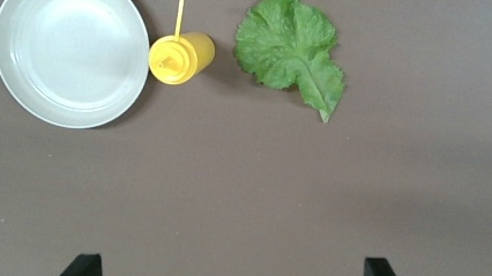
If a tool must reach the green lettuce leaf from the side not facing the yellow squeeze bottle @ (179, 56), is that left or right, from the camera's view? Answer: right
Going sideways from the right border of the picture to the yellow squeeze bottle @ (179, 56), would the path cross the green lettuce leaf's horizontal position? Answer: yes
